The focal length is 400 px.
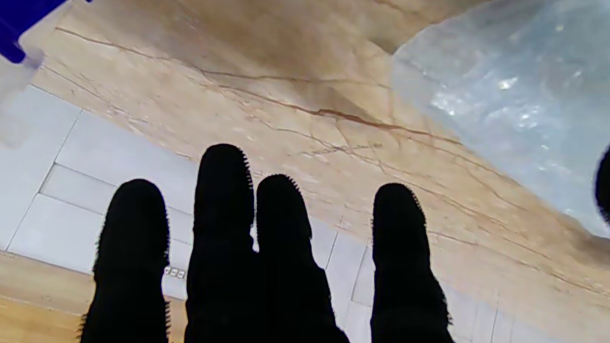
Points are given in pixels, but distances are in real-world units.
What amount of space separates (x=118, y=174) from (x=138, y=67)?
0.178 metres

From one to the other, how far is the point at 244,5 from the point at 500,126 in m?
0.101

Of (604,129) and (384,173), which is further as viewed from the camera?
(384,173)

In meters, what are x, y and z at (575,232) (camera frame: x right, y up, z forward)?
(0.148, -0.033, 0.223)

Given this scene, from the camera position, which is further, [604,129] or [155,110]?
[155,110]

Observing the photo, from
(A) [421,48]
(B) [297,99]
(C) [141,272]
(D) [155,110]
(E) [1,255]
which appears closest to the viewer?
(C) [141,272]

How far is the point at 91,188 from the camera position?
0.343 m

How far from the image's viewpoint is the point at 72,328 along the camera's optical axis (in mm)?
336

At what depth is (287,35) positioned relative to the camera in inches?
5.39

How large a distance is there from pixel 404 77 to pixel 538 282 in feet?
1.015

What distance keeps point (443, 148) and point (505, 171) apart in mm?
30

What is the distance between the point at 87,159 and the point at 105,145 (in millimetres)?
19

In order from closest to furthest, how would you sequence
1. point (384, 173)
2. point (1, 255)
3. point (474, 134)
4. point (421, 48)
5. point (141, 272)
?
point (141, 272)
point (421, 48)
point (474, 134)
point (384, 173)
point (1, 255)

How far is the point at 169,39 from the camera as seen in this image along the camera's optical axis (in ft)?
0.545

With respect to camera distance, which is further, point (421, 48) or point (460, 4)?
point (421, 48)

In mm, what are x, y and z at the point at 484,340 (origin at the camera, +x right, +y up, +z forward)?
(277, -260, 635)

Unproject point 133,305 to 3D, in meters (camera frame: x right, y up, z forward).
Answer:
(-0.038, -0.030, 0.090)

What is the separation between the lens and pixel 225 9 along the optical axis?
0.441 feet

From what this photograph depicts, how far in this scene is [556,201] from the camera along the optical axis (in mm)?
192

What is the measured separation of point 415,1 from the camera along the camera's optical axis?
105mm

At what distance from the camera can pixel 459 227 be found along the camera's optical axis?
0.932ft

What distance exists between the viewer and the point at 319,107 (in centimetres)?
18.1

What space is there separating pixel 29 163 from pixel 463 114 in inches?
12.87
